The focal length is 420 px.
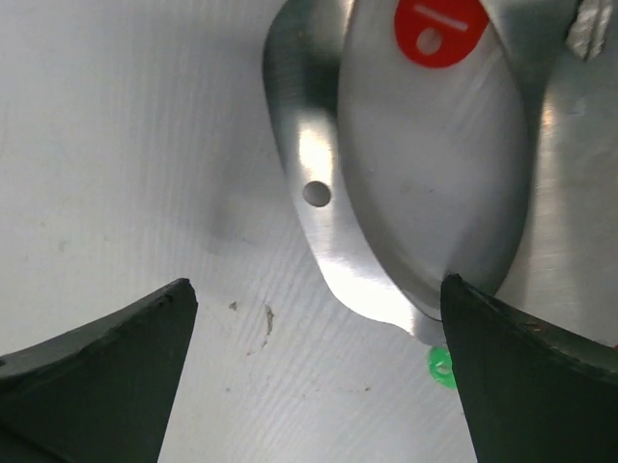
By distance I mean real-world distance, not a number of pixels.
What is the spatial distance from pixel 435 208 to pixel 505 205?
0.021 m

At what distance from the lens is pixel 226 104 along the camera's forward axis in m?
0.129

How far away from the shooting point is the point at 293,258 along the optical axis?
0.512 ft

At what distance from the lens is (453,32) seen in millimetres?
104

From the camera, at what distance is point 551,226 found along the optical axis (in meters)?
0.127

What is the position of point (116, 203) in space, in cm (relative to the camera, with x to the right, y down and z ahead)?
(-7.3, -1.1, 16.0)

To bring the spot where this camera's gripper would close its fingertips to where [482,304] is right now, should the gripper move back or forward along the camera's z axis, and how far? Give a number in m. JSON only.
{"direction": "back", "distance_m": 0.039}

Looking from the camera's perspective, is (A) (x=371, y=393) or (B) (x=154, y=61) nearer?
(B) (x=154, y=61)

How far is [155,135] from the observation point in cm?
14.1

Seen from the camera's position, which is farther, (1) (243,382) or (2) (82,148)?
(1) (243,382)

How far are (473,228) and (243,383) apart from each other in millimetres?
135

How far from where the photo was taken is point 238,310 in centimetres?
17.7

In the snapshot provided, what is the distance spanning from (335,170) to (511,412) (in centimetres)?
8.2

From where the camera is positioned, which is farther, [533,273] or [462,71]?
[533,273]

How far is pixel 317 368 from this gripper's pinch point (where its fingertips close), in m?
0.058

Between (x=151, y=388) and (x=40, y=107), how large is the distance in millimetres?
103

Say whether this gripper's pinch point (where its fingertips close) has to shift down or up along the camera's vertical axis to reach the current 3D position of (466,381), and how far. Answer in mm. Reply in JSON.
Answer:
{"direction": "down", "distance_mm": 25}

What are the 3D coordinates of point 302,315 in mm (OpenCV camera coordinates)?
(-2, 35, 171)

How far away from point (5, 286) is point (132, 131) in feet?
0.401

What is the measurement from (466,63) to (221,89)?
0.231 feet

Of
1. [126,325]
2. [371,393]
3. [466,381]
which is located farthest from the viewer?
[371,393]

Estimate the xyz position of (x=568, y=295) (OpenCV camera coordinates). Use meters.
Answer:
(0.089, 0.022, 0.139)

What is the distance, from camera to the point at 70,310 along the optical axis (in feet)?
0.663

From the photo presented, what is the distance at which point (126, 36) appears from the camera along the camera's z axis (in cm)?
12.4

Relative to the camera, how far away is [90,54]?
5.12 inches

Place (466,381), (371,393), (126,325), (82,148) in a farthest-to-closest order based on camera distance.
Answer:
1. (371,393)
2. (82,148)
3. (466,381)
4. (126,325)

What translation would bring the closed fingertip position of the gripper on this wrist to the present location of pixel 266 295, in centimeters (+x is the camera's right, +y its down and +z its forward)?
(-2.0, 0.7, 2.0)
